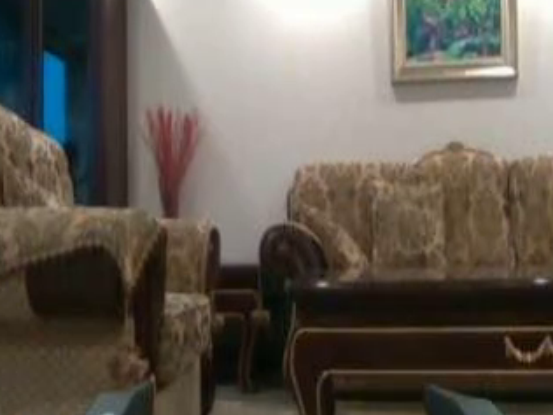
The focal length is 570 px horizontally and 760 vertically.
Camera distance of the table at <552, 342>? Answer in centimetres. Approx. 158.5 cm.
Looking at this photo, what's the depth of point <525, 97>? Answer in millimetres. Approx. 3598 mm.
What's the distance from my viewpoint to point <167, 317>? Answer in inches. Approx. 68.4 in.
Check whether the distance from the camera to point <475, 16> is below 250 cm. No.
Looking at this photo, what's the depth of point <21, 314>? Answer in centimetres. Approx. 144.4 cm.
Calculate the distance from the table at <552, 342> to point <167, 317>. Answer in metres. Approx. 1.119 m.
